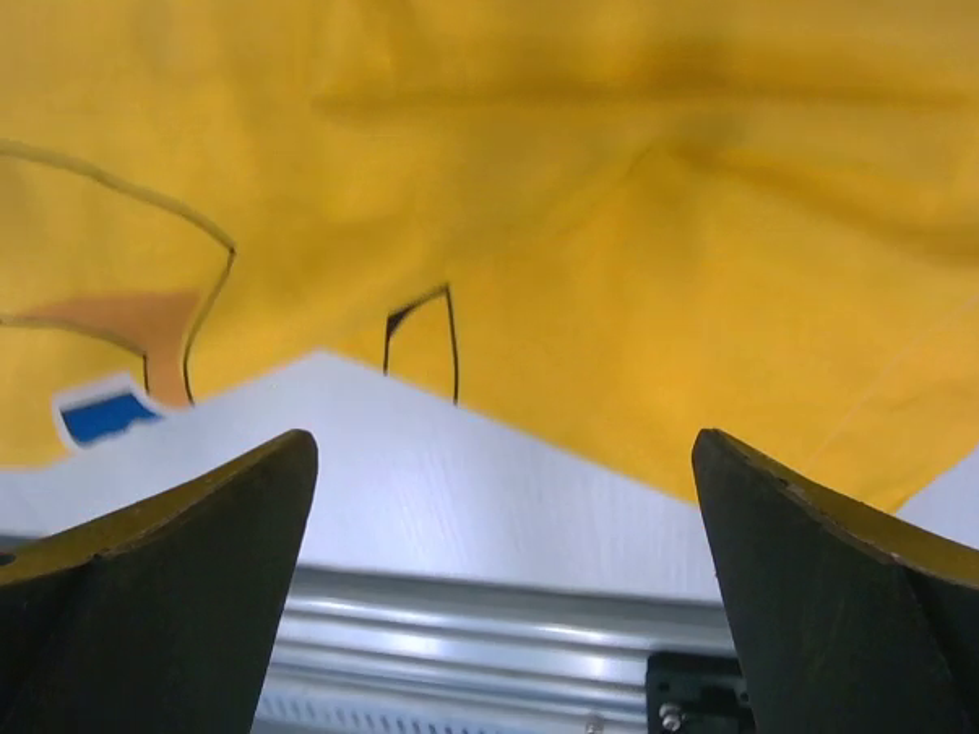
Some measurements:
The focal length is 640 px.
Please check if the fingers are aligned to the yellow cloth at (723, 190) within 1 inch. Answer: nope
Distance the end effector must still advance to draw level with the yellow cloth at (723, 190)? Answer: Roughly 0.093 meters ahead of the tips.
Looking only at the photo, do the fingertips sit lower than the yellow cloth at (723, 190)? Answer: Yep.
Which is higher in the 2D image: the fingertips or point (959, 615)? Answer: In the 2D image, the fingertips appear higher than point (959, 615).
